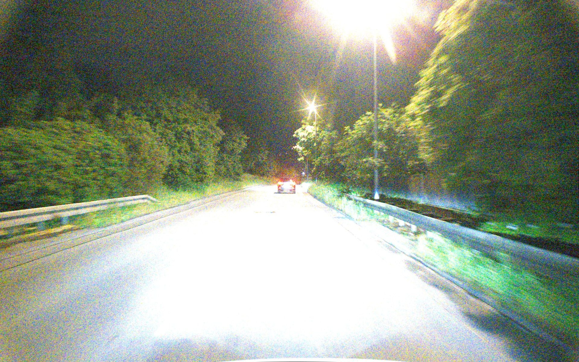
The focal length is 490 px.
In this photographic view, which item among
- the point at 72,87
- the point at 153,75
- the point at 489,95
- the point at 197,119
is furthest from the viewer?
the point at 153,75

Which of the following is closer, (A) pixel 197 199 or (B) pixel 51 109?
(B) pixel 51 109

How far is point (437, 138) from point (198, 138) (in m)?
23.7

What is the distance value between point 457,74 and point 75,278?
21.2ft

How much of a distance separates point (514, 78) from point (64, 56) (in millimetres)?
21773

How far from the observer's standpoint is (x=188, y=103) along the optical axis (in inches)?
1228

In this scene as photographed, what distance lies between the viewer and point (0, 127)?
13.3 m

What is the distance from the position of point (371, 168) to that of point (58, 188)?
37.8ft

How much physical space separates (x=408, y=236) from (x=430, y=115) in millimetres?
4887

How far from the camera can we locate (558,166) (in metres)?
4.38

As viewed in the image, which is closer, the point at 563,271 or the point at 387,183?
the point at 563,271

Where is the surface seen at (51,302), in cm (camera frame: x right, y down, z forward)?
(-296, 144, 594)

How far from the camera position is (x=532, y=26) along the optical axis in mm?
5577

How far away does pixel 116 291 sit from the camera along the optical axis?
6.46 m

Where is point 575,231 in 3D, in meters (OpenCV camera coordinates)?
(3.08, 0.56, 5.35)

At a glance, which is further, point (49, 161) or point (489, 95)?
point (49, 161)

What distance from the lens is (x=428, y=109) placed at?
7.76 m

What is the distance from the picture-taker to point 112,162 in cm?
1539

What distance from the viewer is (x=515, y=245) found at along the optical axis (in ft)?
21.1

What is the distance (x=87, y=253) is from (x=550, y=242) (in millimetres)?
8065

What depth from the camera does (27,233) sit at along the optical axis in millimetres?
11059

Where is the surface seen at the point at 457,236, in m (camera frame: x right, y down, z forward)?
(2.87, 0.97, 8.59)

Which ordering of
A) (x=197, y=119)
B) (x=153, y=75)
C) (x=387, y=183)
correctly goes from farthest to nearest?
1. (x=153, y=75)
2. (x=197, y=119)
3. (x=387, y=183)
